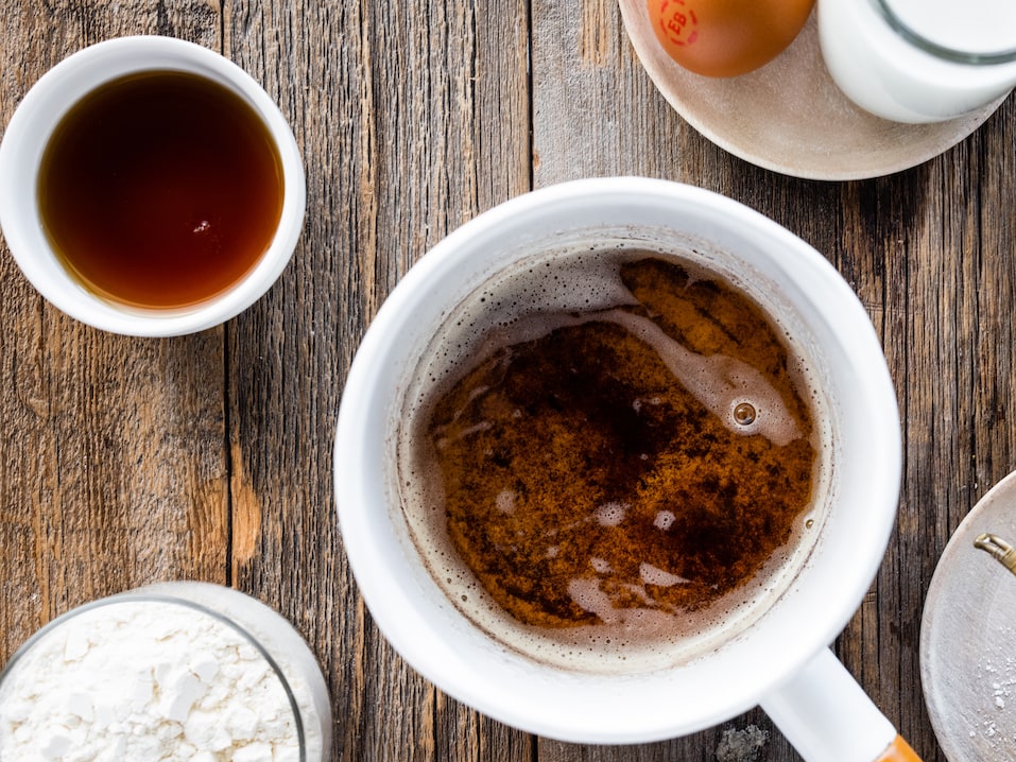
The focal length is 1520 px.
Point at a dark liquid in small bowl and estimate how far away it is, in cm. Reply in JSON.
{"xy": [161, 189], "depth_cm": 46.1}
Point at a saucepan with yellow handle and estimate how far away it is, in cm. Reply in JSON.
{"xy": [798, 586], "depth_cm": 42.1}
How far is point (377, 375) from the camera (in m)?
0.39
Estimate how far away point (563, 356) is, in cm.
44.7
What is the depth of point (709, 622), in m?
0.45
